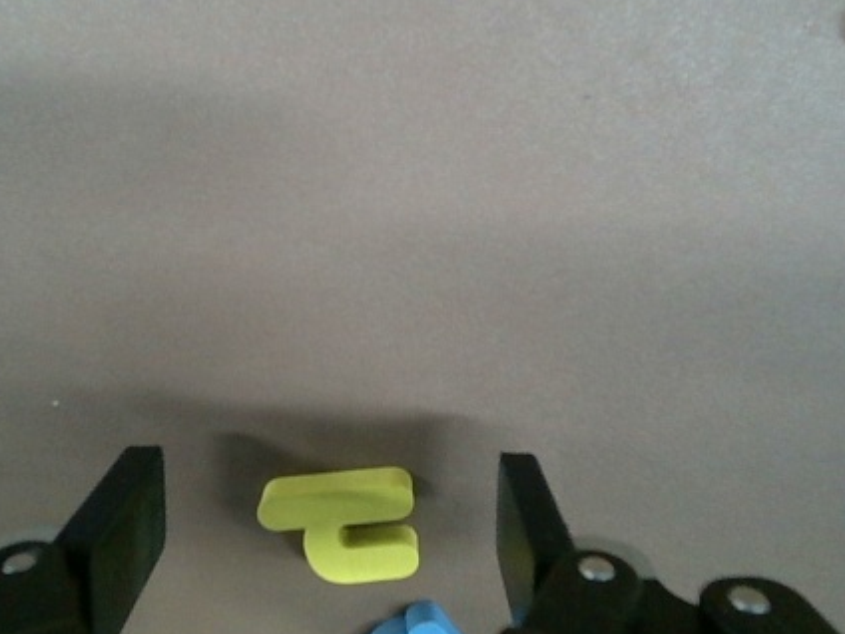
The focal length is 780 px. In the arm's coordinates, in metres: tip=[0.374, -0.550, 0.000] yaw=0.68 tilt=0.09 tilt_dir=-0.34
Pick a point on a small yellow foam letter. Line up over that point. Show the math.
Small yellow foam letter: pixel (343, 523)
Spot straight below the gripper: (330, 505)
Error right in the image ≈ 0.003 m
Error up in the image ≈ -0.004 m
Image right, in the arm's axes = (cos(yaw), sin(yaw)) = (cos(0.68), sin(0.68)) = (0.778, 0.629)
Image up, in the arm's axes = (-sin(yaw), cos(yaw)) = (-0.629, 0.778)
Move = error right × image right + error up × image up = 0.003 × (0.778, 0.629) + (-0.004) × (-0.629, 0.778) = (0.005, -0.001) m
Goal = tip + move = (0.374, -0.550) + (0.005, -0.001) = (0.379, -0.551) m
Distance to move = √(0.005² + (-0.001)²) = 0.005 m
Lined up to begin with (within 0.02 m)? 0.005 < 0.02, so yes
